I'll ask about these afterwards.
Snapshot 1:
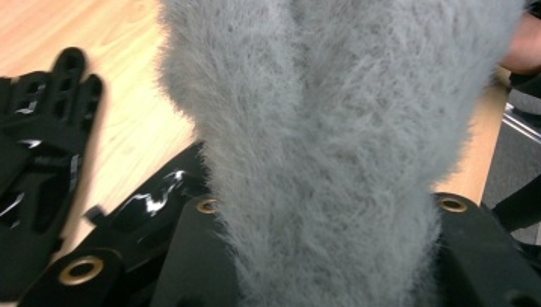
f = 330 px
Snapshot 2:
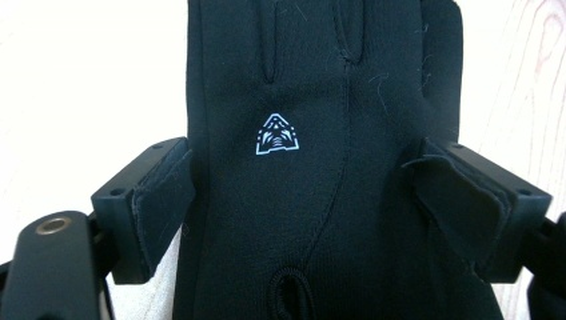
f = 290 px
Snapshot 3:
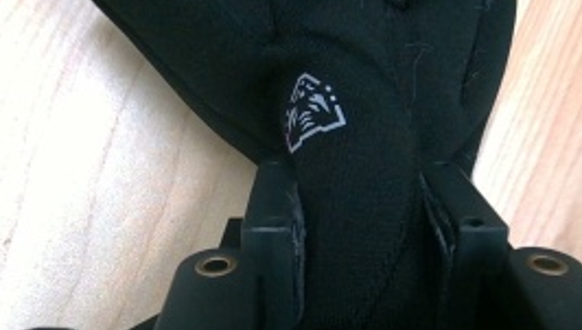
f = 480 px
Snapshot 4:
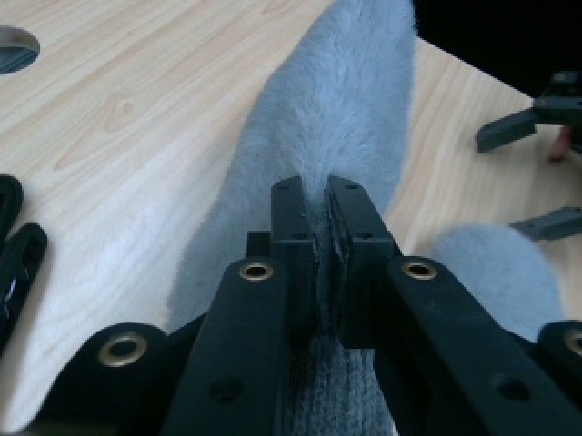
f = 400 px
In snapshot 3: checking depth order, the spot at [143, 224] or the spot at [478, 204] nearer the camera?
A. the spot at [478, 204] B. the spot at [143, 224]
A
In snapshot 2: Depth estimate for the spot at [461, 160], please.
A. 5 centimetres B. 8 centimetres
B
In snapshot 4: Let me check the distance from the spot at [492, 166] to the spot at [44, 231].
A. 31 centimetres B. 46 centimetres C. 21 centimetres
A
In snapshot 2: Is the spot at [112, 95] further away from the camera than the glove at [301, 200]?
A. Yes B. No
A
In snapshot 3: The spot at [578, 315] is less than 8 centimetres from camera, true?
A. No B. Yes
B
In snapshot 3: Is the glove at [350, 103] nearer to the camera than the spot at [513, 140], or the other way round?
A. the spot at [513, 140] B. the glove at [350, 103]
B
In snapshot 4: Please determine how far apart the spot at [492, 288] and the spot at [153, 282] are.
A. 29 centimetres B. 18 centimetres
B
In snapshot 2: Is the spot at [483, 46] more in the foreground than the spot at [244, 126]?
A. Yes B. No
B
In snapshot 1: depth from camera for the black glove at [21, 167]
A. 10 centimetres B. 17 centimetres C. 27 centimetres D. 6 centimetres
C
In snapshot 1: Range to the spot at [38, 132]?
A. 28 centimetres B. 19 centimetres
A
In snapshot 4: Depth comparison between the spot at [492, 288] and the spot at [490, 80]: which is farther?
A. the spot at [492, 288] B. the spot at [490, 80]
B
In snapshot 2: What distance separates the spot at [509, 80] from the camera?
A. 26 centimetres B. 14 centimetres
B
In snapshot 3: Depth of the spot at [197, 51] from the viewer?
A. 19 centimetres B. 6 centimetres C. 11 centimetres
C
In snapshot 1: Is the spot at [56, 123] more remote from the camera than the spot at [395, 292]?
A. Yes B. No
A
